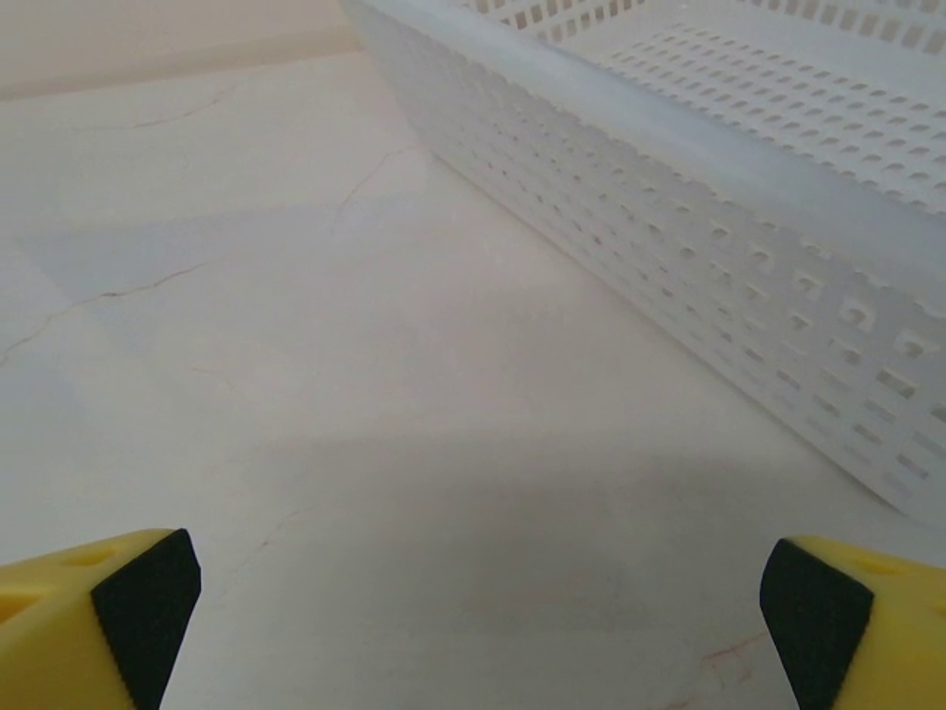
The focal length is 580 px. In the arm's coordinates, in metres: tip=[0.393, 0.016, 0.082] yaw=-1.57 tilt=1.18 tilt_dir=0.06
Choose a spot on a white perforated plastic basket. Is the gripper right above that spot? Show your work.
White perforated plastic basket: at (733, 159)
Going straight down, the gripper lands at: (515, 664)
Offset right in the picture ~ 0.050 m
Offset up in the picture ~ 0.058 m
Picture right, in the arm's axes = (cos(yaw), sin(yaw)) = (cos(-1.57), sin(-1.57)) = (0.001, -1.000)
Picture up, in the arm's axes = (-sin(yaw), cos(yaw)) = (1.000, 0.001)
Move = offset right * picture right + offset up * picture up = 0.050 * (0.001, -1.000) + 0.058 * (1.000, 0.001) = (0.058, -0.050) m
Target = tip + move = (0.393, 0.016) + (0.058, -0.050) = (0.451, -0.034) m
Length of the move = sqrt(0.058**2 + (-0.050)**2) = 0.077 m
Lined up (within 0.02 m)? 0.077 >= 0.02, so no
